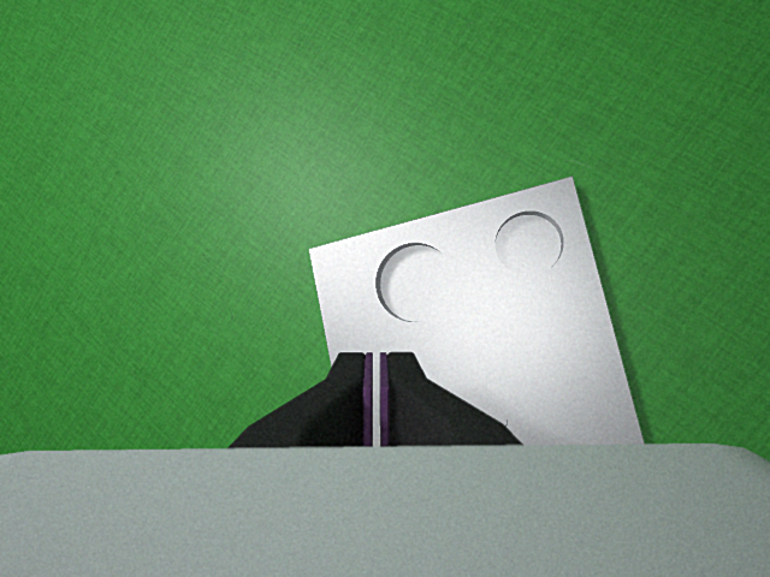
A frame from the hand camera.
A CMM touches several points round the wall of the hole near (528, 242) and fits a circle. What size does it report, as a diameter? 1.0in
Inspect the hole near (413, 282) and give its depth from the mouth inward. 0.3in
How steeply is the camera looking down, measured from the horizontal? 74°
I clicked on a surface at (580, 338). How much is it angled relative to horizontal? 0°
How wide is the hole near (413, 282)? 1.3in
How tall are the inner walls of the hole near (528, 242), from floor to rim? 0.3in
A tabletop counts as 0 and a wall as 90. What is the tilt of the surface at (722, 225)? 0°
